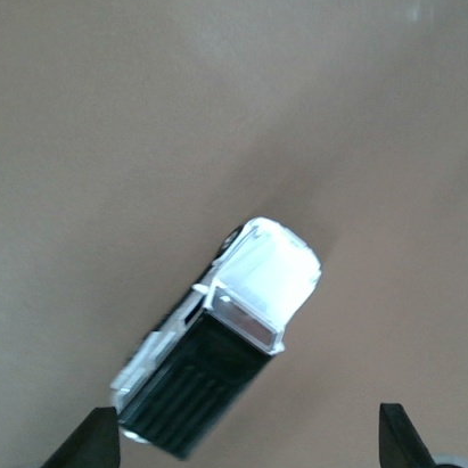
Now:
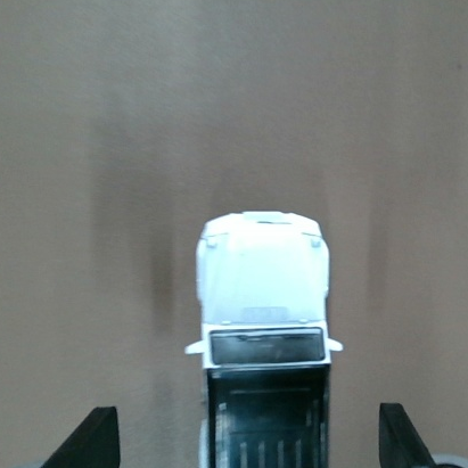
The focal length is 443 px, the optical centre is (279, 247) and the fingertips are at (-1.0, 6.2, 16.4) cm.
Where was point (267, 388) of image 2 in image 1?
[230, 340]
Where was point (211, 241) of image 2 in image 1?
[257, 232]
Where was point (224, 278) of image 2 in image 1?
[248, 260]
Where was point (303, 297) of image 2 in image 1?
[280, 305]
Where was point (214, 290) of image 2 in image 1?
[236, 263]
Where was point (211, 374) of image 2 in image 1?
[208, 312]
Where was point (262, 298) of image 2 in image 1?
[258, 289]
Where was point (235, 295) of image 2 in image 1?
[246, 275]
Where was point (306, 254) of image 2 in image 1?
[302, 279]
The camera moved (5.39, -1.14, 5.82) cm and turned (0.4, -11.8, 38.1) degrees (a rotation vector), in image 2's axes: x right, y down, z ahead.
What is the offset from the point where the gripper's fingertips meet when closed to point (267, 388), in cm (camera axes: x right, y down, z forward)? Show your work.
In image 1: (230, 340)
Lens distortion: small
Corrected for the turn = (230, 340) rotated by (-0.4, 11.8, -38.1) degrees = (385, 325)
Parallax in x = 385 - 267 = 118 px
Pixels from centre = 385 - 279 = 106 px
Depth = (focal length * move right - pixels from centre * move ahead) / parallax = (443 * 5.39 - 106 * 5.82) / 118 = (2387.77 - 616.92) / 118 = 1770.85 / 118 = 15.0 cm
Right of the camera = (x - centre x) * depth / focal length = (267 - 279) * 15.0 / 443 = -0.4 cm
Down from the camera = (y - centre y) * depth / focal length = (388 - 247) * 15.0 / 443 = 4.8 cm
Offset = (right, down, depth) - fingertips = (-0.4, 4.8, 15.0) - (-1.0, 6.2, 16.4) = (0.6, -1.4, -1.4) cm
Between the fingers? maybe
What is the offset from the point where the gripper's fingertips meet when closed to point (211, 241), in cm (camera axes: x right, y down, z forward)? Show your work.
In image 1: (257, 232)
Lens distortion: small
Corrected for the turn = (257, 232) rotated by (-0.4, 11.8, -38.1) degrees = (338, 222)
Parallax in x = 338 - 211 = 127 px
Pixels from centre = 338 - 279 = 59 px
Depth = (focal length * move right - pixels from centre * move ahead) / parallax = (443 * 5.39 - 59 * 5.82) / 127 = (2387.77 - 343.38) / 127 = 2044.39 / 127 = 16.1 cm
Right of the camera = (x - centre x) * depth / focal length = (211 - 279) * 16.1 / 443 = -2.5 cm
Down from the camera = (y - centre y) * depth / focal length = (241 - 247) * 16.1 / 443 = -0.2 cm
Offset = (right, down, depth) - fingertips = (-2.5, -0.2, 16.1) - (-1.0, 6.2, 16.4) = (-1.5, -6.4, -0.3) cm
Between the fingers? no
